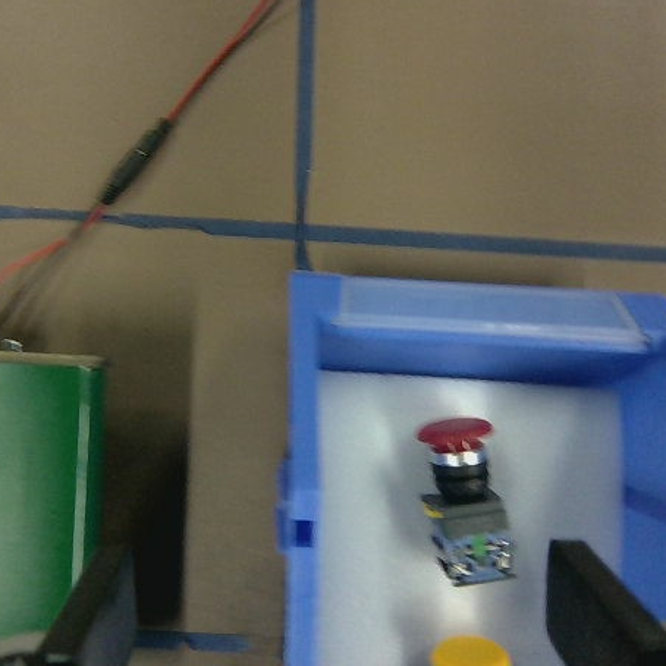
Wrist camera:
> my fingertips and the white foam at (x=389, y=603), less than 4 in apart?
Nope
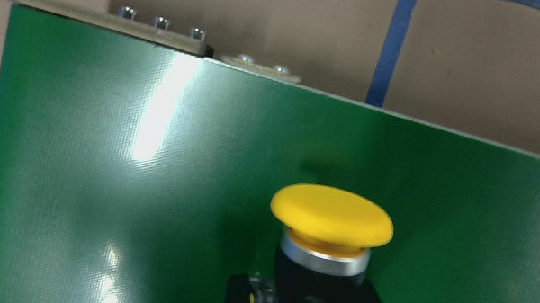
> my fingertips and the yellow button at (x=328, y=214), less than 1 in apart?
Nope
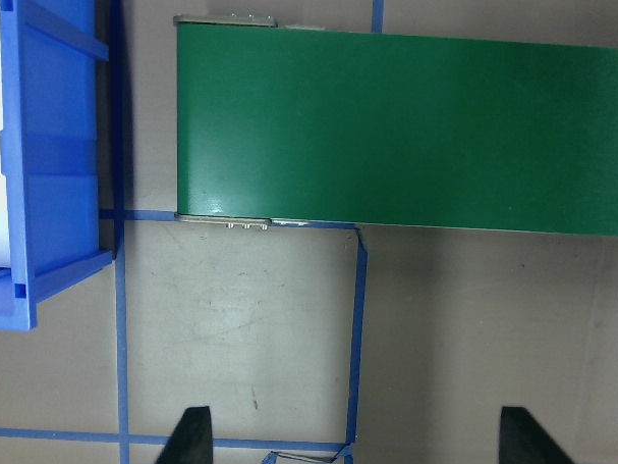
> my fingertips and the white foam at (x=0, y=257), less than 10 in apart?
Nope
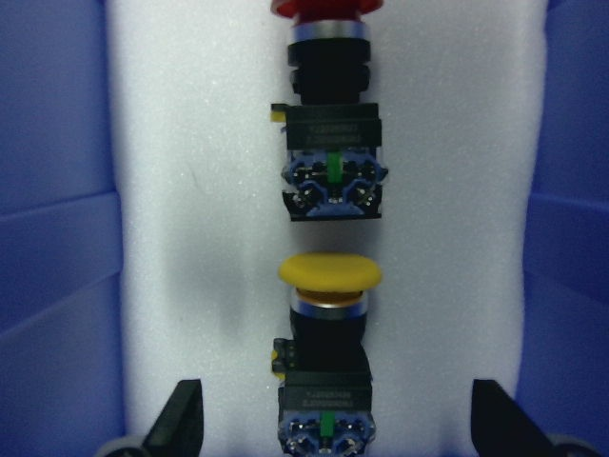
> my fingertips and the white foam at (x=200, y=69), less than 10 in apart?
Yep
